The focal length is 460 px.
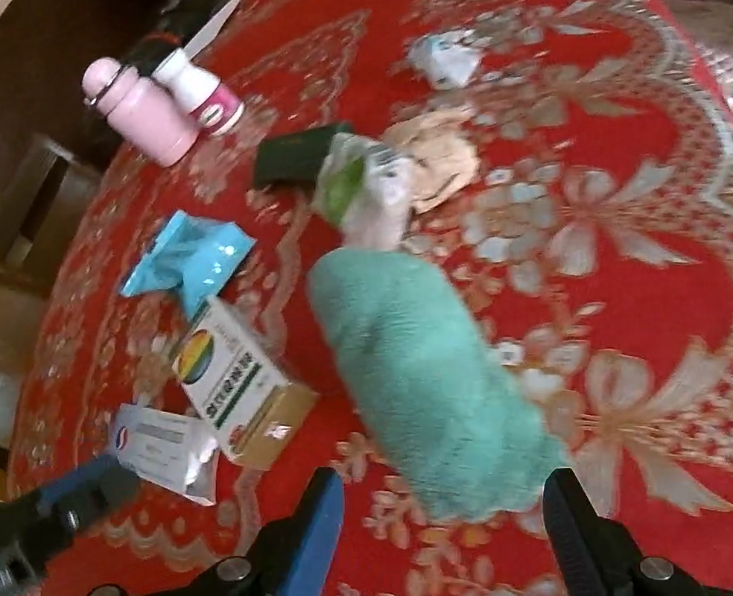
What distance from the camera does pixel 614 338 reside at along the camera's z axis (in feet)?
0.533

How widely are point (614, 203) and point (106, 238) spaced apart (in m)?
0.572

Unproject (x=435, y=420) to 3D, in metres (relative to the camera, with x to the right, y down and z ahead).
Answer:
(0.023, 0.041, 0.148)

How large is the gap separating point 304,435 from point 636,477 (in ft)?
0.504

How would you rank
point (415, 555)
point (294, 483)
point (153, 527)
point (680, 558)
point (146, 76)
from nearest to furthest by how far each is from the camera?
1. point (680, 558)
2. point (415, 555)
3. point (294, 483)
4. point (153, 527)
5. point (146, 76)

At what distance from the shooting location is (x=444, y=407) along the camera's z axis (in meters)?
0.149

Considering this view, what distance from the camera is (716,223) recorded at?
158 mm

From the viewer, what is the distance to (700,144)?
180 mm

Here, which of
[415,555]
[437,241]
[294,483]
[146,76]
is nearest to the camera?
[415,555]

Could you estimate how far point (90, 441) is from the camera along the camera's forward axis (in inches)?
13.58

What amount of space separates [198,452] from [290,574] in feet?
0.585

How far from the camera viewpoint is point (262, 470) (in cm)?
22.3

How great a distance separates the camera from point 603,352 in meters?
0.163

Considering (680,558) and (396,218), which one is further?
(396,218)

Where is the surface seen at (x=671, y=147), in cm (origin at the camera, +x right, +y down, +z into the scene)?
(14.9, -8.3, 18.8)

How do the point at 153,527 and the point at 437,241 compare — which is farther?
the point at 153,527

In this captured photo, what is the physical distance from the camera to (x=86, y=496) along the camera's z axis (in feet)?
0.562

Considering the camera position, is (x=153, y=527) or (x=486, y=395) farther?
(x=153, y=527)

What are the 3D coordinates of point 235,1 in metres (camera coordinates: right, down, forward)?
(-0.293, -0.620, 0.785)

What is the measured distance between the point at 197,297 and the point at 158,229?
0.601 feet

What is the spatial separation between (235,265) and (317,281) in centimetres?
14.1

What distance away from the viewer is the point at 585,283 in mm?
180

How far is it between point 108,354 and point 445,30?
0.413 metres
